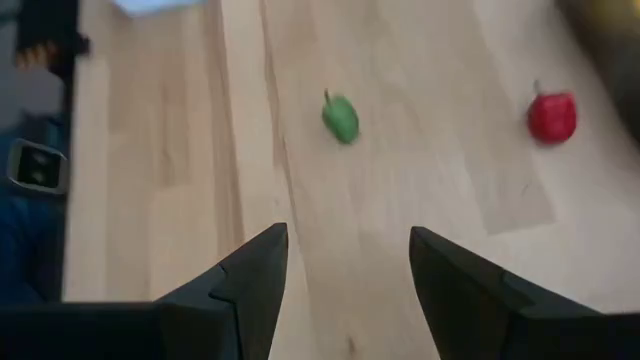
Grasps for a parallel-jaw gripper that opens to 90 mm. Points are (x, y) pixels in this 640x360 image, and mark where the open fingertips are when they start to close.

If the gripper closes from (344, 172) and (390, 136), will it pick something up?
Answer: No

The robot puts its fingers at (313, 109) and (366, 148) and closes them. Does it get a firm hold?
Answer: Yes

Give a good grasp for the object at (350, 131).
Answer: [[320, 139], [366, 107]]

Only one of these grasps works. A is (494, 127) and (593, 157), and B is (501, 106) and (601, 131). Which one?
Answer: B

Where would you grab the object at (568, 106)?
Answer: [[515, 127], [582, 118]]

